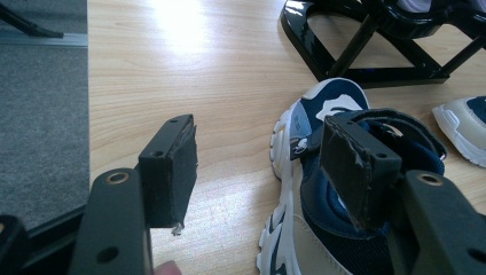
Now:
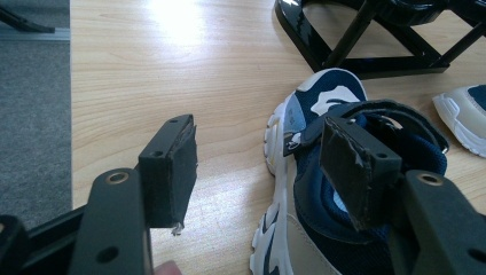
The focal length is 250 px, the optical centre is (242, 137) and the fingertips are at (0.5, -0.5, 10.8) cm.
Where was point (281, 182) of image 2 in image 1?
[287, 185]
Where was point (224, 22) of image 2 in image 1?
[232, 31]
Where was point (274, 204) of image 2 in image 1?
[280, 205]
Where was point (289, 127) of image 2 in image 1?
[295, 133]
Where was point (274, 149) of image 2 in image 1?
[280, 154]
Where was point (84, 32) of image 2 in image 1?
[101, 40]
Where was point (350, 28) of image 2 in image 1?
[353, 39]
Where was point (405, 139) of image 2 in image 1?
[405, 145]
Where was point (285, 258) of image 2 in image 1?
[292, 256]
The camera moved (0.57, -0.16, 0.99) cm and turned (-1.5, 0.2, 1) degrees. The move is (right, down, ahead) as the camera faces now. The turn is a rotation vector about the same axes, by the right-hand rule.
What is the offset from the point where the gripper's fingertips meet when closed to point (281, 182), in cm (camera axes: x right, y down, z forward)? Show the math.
In image 1: (287, 185)
Lens distortion: small
With the camera's turn undone = (287, 185) rotated by (1.5, -0.2, -1) degrees = (287, 177)
Parallax in x = 287 - 281 = 6 px, too small to triangulate
Depth ≈ 17.0 cm
Right of the camera = (x - centre x) × depth / focal length = (281 - 242) × 17.0 / 250 = 2.7 cm
Down from the camera = (y - centre y) × depth / focal length = (182 - 137) × 17.0 / 250 = 3.1 cm
Offset = (right, down, depth) - fingertips = (2.7, 3.1, 17.0) - (0.5, -0.5, 10.8) = (2.2, 3.6, 6.2) cm
Between the fingers? no
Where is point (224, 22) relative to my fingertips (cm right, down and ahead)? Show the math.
In image 1: (232, 31)
Lens distortion: small
With the camera's turn undone = (232, 31) rotated by (1.5, -0.2, -1) degrees = (229, 23)
Parallax in x = 229 - 224 = 5 px, too small to triangulate
Depth ≈ 31.6 cm
Right of the camera ≈ -2.4 cm
Down from the camera ≈ -14.7 cm
Offset = (right, down, depth) - fingertips = (-2.4, -14.7, 31.6) - (0.5, -0.5, 10.8) = (-2.9, -14.2, 20.8) cm
Between the fingers? no
